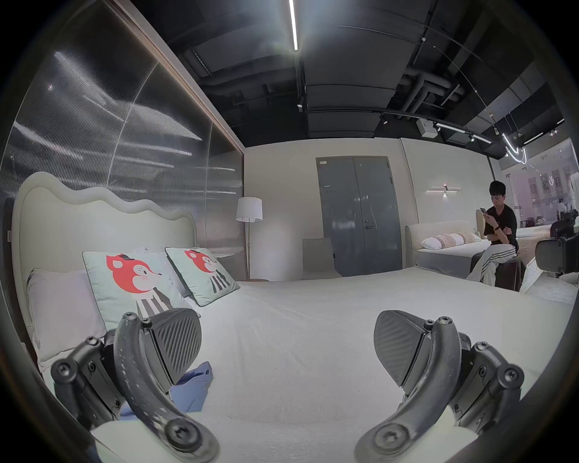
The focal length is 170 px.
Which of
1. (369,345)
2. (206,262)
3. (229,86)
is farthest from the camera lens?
(229,86)

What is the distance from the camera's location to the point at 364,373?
271 mm

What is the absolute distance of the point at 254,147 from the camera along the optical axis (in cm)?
313.6

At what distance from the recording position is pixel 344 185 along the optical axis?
290.5 centimetres

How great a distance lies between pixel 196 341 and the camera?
8.8 cm

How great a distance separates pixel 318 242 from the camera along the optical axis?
2163 millimetres

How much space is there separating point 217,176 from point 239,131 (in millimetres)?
1777

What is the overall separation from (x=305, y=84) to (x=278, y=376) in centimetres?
263.7

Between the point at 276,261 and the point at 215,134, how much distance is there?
2.23 m

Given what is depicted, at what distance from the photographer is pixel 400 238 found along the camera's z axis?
9.001ft

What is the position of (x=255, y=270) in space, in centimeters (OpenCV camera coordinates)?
(-60.3, 67.9, 289.2)

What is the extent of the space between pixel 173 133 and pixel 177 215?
0.82 metres

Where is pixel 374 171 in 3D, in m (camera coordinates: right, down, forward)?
(1.603, -1.125, 2.862)

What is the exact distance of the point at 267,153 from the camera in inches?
121.85

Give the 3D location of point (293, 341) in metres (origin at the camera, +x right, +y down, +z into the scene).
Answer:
(0.012, 0.340, 0.457)

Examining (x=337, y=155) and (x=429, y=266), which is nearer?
(x=429, y=266)

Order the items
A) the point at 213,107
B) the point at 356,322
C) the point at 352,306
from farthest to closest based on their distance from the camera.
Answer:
the point at 213,107 > the point at 352,306 > the point at 356,322

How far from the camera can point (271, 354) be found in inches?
15.46

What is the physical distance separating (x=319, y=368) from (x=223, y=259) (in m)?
2.08

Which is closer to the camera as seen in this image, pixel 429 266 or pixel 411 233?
pixel 429 266

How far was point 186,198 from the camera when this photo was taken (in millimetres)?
1478

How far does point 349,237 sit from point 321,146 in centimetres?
178.2

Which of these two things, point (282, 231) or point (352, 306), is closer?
point (352, 306)
